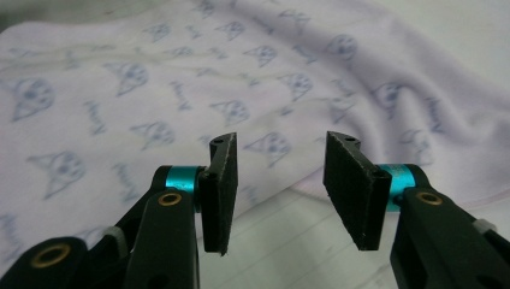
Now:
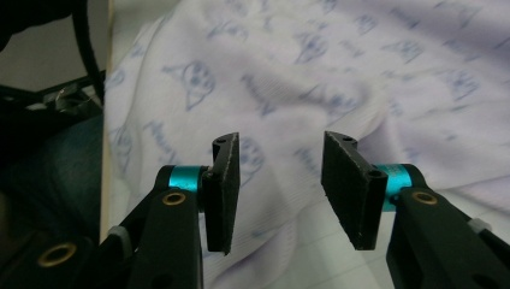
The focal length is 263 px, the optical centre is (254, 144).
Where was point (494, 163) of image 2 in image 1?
[310, 153]
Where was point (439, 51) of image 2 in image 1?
[289, 54]
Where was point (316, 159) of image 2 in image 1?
hidden
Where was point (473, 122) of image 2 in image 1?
[302, 119]
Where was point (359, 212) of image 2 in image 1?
on the gripper
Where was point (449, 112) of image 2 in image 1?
[285, 111]
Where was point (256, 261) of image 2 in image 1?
hidden
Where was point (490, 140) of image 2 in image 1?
[311, 134]
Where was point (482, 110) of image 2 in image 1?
[311, 107]
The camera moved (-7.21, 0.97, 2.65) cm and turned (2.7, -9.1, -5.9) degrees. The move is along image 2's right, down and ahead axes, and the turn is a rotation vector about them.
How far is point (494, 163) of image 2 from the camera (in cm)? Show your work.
In image 1: (310, 153)
Lens distortion: small
Corrected for the turn = (310, 153) rotated by (-2.7, 9.1, 5.9) degrees = (354, 174)
Disparity in x = 354 - 494 = -140 px
Pixels from centre = 354 - 254 = 100 px
Depth = (focal length * move right - pixels from centre * move ahead) / disparity = (263 * (-7.21) - 100 * 2.65) / (-140) = (-1896.23 - 265) / (-140) = -2161.23 / (-140) = 15.4 cm
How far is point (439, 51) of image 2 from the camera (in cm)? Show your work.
In image 1: (289, 54)
Lens distortion: small
Corrected for the turn = (289, 54) rotated by (-2.7, 9.1, 5.9) degrees = (341, 71)
Disparity in x = 341 - 439 = -98 px
Pixels from centre = 341 - 254 = 87 px
Depth = (focal length * move right - pixels from centre * move ahead) / disparity = (263 * (-7.21) - 87 * 2.65) / (-98) = (-1896.23 - 230.55) / (-98) = -2126.78 / (-98) = 21.7 cm
